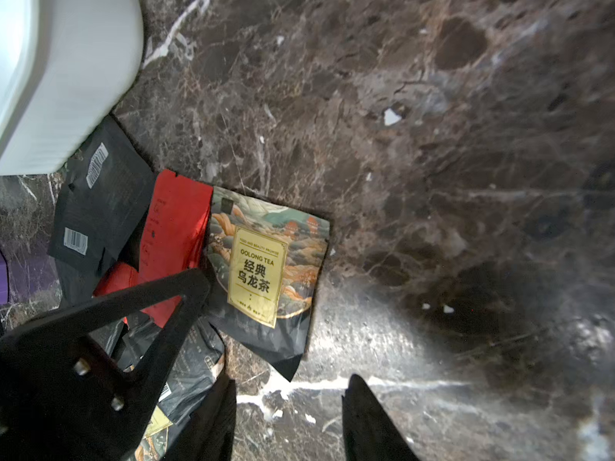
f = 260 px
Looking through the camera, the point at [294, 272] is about 14.1 cm away.
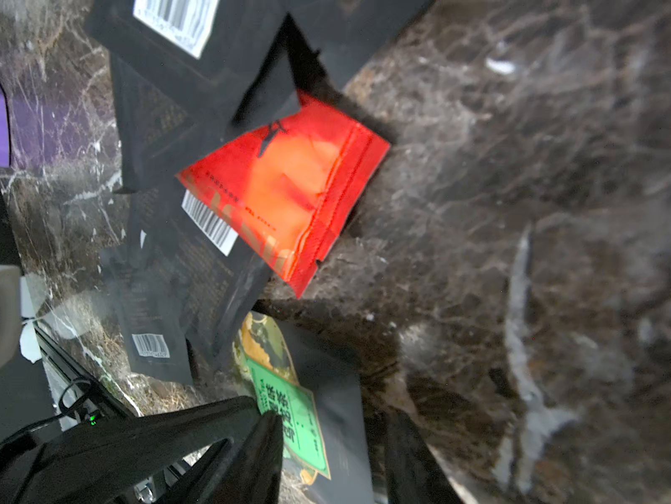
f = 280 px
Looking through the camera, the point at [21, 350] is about 43.9 cm away.
